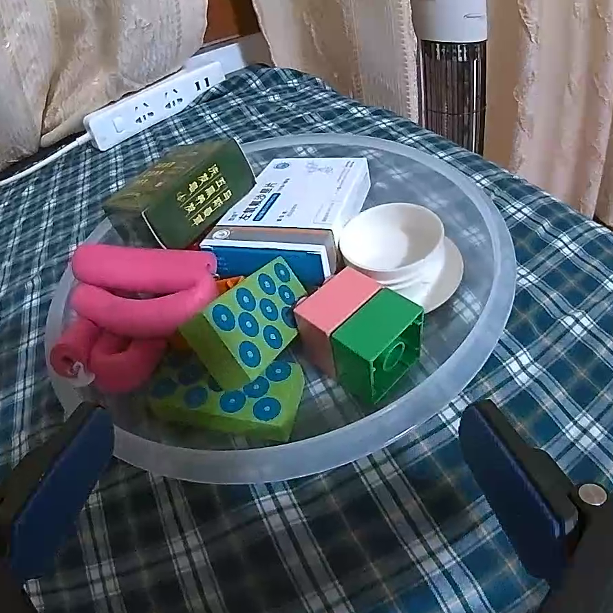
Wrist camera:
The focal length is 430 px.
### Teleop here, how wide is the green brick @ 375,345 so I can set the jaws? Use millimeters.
Around 42 millimeters across.

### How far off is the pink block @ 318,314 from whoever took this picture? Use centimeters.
Estimated at 15.6 centimeters.

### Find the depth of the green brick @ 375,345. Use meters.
0.142 meters from the camera.

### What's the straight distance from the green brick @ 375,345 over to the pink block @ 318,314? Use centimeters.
Somewhere around 2.5 centimeters.

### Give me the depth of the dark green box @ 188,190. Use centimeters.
20.1 centimeters or so.

